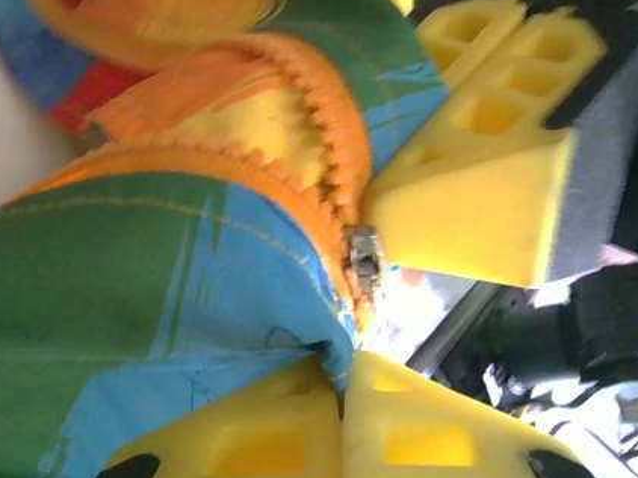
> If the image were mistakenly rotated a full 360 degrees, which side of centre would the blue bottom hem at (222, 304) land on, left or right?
Left
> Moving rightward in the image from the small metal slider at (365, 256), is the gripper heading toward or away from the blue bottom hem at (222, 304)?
Away from
